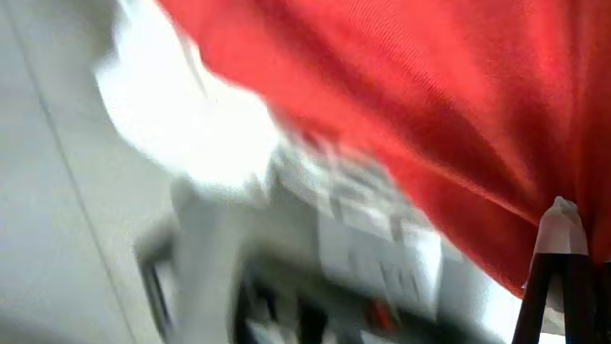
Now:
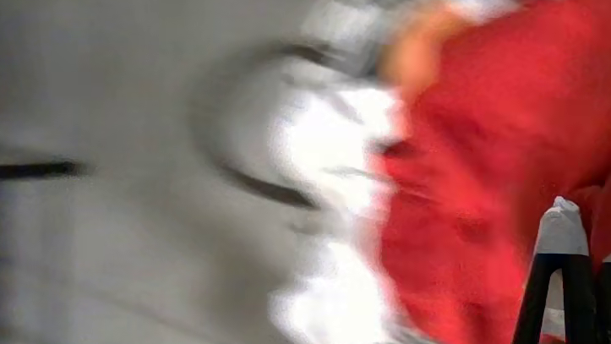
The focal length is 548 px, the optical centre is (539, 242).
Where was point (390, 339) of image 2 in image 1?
[285, 141]
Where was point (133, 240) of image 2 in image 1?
out of view
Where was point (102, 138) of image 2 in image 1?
out of view
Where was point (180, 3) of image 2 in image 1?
out of view
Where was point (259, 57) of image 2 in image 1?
out of view
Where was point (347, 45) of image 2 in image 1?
out of view
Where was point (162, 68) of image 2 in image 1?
out of view
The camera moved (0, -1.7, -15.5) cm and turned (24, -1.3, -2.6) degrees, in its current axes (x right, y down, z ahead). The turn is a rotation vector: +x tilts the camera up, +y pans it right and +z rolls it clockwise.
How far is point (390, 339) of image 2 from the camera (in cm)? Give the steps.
Same point in image 1: (285, 141)
Lens distortion: small
Corrected for the turn = (285, 141) rotated by (-24, 1.3, 2.6) degrees = (298, 363)
Shift in x = 298 - 390 = -92 px
Pixels from centre = 298 - 539 = -241 px
Depth = (focal length × move right - pixels from centre × move ahead) / shift = (548 × 0 - (-241) × (-15.5)) / (-92) = (0 - 3735.5) / (-92) = -3735.5 / (-92) = 40.6 cm
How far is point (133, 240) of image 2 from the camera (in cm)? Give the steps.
Same point in image 1: out of view, so can't triangulate
Estimated depth ≈ 99.9 cm
